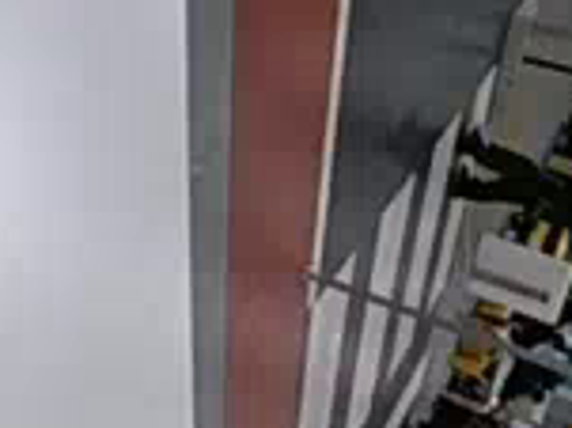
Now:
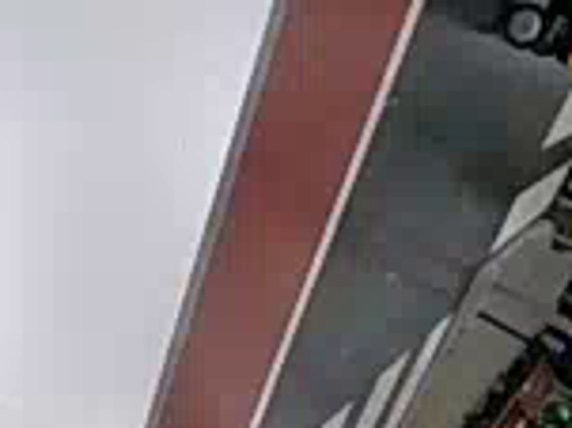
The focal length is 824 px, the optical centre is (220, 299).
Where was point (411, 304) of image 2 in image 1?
[448, 66]
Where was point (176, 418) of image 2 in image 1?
[243, 213]
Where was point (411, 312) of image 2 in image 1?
[451, 72]
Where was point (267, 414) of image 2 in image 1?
[331, 200]
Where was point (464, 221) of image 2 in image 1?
out of view
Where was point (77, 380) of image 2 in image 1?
out of view
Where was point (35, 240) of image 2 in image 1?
out of view
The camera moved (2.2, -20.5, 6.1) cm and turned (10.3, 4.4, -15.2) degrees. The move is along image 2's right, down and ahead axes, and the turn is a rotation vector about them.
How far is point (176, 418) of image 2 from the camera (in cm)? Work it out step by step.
In image 1: (243, 213)
Lens distortion: small
Without the rotation = (243, 213) rotated by (-10.3, -4.4, 15.2) degrees = (182, 361)
Shift in y = 361 − 418 = -57 px
Pixels from centre = 361 − 299 = 62 px
Depth = (focal length × move down − pixels from centre × move ahead) / shift = (824 × (-20.5) − 62 × 6.1) / (-57) = (-16892 − 378.2) / (-57) = -17270.2 / (-57) = 303.0 cm
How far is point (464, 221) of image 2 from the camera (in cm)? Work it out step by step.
In image 1: out of view, so can't triangulate
Depth ≈ 539.5 cm
